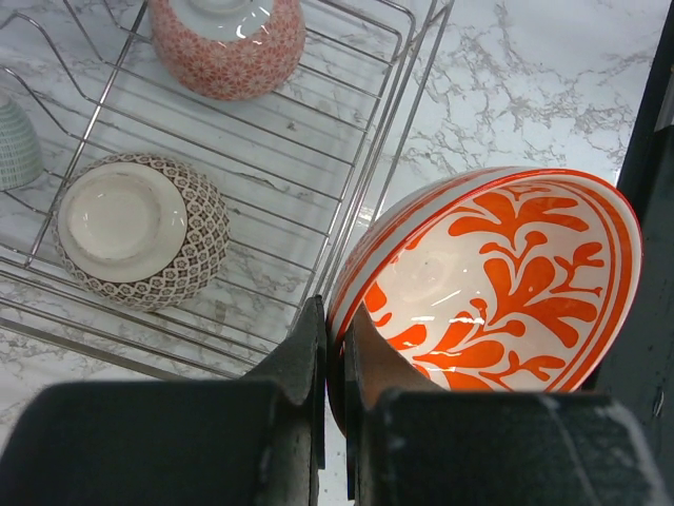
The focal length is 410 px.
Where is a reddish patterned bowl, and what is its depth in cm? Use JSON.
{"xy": [230, 50], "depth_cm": 27.5}
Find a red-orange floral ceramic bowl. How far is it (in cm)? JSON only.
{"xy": [497, 278], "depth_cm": 17.4}
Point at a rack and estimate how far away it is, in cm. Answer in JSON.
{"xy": [291, 155], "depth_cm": 34.5}
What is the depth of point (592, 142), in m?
0.384
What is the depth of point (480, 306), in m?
0.177
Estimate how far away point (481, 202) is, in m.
0.151
